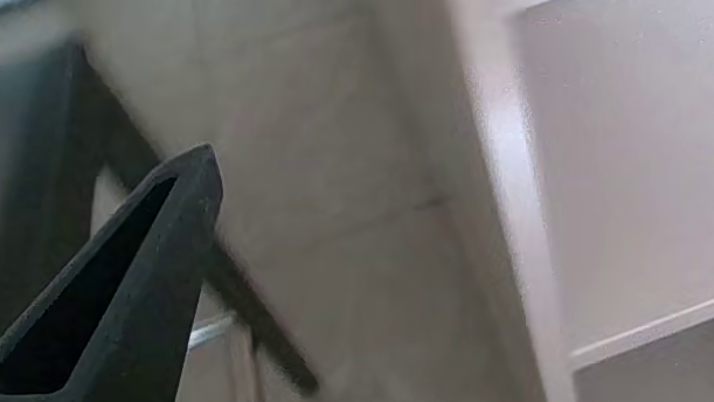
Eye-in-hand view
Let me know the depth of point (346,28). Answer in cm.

~141.5 cm.

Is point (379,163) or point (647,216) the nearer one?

Point (647,216).

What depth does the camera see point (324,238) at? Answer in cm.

~108.8 cm.

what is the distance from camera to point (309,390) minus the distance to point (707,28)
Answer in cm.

~42.3 cm.

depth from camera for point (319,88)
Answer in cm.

~132.3 cm.

